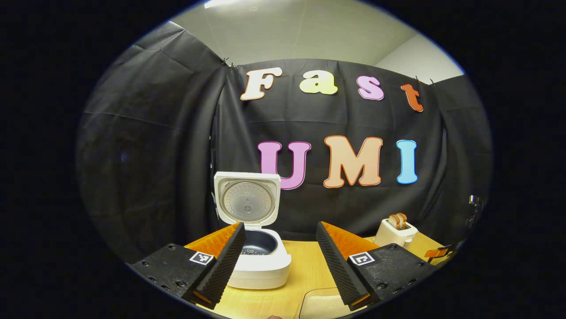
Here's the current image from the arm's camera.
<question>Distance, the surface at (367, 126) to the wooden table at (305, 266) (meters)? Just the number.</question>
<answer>0.804</answer>
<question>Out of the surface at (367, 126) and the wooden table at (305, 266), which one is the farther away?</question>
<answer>surface at (367, 126)</answer>
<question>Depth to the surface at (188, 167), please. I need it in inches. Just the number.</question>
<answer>23.7</answer>
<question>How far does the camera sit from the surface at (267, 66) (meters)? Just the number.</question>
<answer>0.804</answer>
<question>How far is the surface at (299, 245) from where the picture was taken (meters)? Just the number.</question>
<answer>0.590</answer>
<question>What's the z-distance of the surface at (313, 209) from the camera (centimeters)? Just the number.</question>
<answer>71.6</answer>
